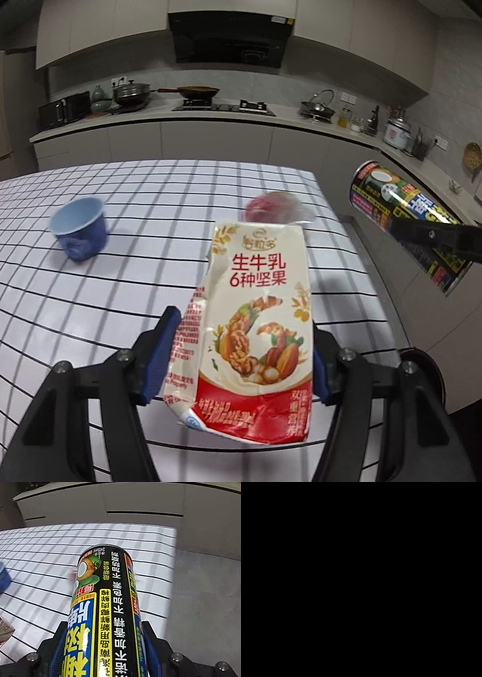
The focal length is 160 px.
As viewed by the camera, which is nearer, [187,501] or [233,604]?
[233,604]

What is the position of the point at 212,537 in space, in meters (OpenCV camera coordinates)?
(0.934, -0.421, 1.430)

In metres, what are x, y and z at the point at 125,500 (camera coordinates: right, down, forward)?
(0.066, -0.753, 1.434)

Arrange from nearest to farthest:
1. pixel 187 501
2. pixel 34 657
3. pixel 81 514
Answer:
pixel 34 657, pixel 187 501, pixel 81 514

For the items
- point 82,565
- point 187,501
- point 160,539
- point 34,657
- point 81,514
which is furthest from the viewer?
point 81,514

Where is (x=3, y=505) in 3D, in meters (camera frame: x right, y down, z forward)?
(-1.522, -1.016, 1.615)

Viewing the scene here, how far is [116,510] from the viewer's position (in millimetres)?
1540

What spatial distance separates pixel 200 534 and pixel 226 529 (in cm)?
28.5

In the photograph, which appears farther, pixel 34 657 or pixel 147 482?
pixel 147 482

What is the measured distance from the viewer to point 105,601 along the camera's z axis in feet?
0.32

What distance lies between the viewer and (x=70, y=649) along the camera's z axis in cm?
8.0

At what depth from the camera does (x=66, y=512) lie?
1.70 m

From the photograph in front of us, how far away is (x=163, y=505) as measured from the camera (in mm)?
1375

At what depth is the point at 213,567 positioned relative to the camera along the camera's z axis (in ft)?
4.83

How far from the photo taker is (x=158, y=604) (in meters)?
0.26

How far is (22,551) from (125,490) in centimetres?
123.2

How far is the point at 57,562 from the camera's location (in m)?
0.37

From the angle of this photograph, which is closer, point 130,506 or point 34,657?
point 34,657

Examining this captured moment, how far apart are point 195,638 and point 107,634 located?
1.16m

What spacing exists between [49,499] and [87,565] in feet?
6.26

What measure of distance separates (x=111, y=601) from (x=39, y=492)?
2020 mm

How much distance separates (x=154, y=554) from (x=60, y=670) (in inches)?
12.18

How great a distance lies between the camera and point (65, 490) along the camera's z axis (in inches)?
58.37
